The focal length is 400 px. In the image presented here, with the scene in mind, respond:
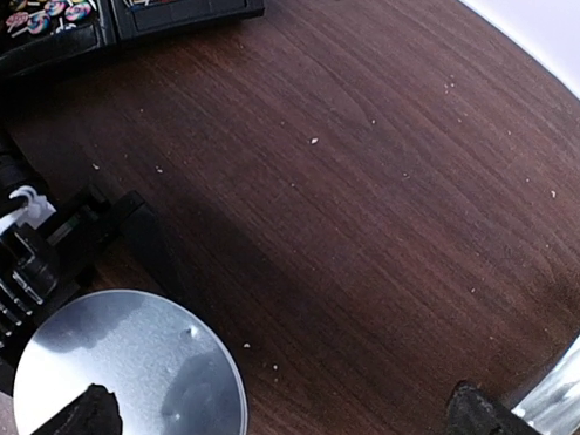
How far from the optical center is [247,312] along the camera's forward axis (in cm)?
23.9

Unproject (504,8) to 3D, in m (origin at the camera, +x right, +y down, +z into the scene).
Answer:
(0.257, -0.242, 0.378)

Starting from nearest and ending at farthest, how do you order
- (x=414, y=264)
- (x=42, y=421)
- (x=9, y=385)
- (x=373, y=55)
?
(x=42, y=421)
(x=9, y=385)
(x=414, y=264)
(x=373, y=55)

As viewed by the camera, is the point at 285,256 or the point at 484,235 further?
the point at 484,235

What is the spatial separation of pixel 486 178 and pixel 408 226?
9.2 centimetres

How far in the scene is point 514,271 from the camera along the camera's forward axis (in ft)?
0.901

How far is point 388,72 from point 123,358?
304mm

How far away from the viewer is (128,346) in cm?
12.7

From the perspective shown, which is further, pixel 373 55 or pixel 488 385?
pixel 373 55

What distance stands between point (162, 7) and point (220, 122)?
0.104m

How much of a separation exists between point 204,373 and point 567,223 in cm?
33.2

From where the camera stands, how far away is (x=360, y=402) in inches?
8.94

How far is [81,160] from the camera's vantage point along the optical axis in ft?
0.845

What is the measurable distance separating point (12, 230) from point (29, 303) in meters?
0.028

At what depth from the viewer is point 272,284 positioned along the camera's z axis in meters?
0.247

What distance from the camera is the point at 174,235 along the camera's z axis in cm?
24.9

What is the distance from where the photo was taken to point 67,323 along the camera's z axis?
4.98 inches

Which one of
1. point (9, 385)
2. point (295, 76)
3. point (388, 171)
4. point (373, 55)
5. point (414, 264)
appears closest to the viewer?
point (9, 385)

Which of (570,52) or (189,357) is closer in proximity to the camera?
(189,357)

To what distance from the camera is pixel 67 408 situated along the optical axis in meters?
0.076

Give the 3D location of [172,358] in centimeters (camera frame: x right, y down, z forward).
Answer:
(-4.0, 4.9, 12.8)

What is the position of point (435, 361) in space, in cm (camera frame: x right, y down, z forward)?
(9.7, 9.6, 24.2)

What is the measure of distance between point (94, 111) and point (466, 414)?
0.300 metres
